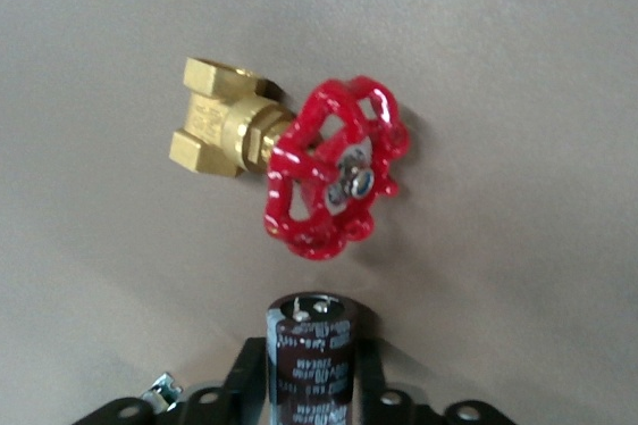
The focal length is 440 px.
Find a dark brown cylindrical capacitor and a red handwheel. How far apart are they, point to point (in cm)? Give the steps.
Dark brown cylindrical capacitor: pixel (312, 326), depth ≈ 13.4 cm
Red handwheel: pixel (340, 173), depth ≈ 11.3 cm
Offset in the image plane ≈ 4.5 cm
Depth offset = 13.4 - 11.3 = 2.1 cm
Distance = sqrt(offset in the image plane^2 + depth offset^2) = sqrt(4.5^2 + 2.1^2) = 5.0 cm
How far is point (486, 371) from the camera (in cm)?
14.7
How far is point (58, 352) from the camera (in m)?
0.219
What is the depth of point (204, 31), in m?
0.156
